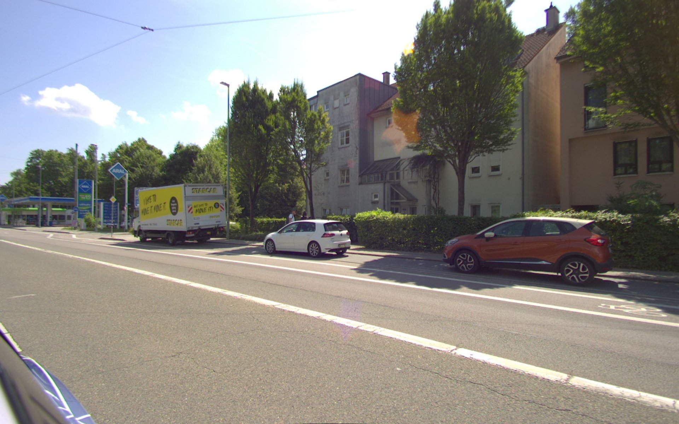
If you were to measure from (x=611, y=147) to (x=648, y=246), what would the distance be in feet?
23.2

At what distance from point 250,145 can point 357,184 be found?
25.1ft

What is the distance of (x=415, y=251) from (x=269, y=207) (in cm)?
2730

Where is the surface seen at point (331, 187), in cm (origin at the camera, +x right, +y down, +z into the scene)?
(-20, -175, 2662)

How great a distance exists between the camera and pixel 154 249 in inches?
759

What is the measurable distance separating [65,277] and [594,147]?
20.3m

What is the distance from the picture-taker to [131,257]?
14.0 meters

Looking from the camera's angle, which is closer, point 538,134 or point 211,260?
point 211,260

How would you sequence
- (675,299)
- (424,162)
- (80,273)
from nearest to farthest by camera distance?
1. (675,299)
2. (80,273)
3. (424,162)

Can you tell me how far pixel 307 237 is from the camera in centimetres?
1379

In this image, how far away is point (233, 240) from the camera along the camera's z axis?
77.6 feet

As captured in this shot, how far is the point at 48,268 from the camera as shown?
10.8 meters

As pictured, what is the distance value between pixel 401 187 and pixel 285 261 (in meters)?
12.8

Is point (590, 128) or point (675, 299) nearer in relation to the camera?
point (675, 299)

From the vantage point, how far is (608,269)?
7.91 metres

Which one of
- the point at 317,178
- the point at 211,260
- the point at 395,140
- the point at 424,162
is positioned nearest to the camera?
the point at 211,260

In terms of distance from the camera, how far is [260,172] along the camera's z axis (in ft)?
82.1

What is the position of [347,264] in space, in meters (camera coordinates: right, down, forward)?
(0.47, 1.80, 12.21)

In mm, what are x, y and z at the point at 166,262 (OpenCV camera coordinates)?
(-5767, 1736, 12114)

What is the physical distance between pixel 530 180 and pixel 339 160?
1279 centimetres

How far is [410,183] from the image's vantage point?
23120 mm

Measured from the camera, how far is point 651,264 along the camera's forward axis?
32.8 ft

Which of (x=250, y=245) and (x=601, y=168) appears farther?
(x=250, y=245)
